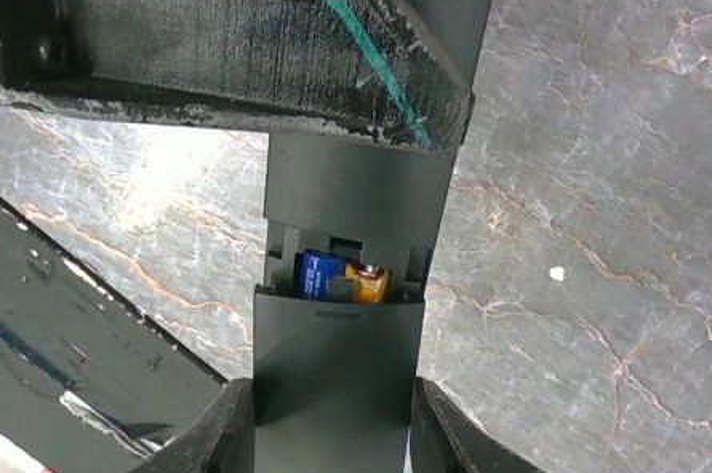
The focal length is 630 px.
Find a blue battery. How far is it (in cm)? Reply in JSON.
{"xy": [322, 266], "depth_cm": 13.6}
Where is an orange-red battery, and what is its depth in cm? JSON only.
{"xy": [372, 278], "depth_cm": 13.6}
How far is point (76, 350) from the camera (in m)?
0.329
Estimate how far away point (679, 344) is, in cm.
28.5
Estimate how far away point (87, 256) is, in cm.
31.2
